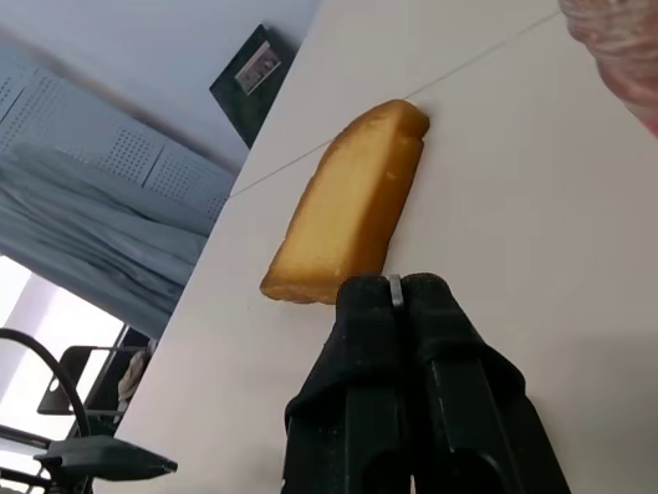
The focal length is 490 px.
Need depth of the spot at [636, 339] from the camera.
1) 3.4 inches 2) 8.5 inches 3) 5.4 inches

3) 5.4 inches

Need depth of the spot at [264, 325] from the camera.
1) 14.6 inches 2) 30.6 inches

1) 14.6 inches

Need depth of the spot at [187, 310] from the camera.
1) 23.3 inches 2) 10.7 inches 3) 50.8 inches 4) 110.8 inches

1) 23.3 inches

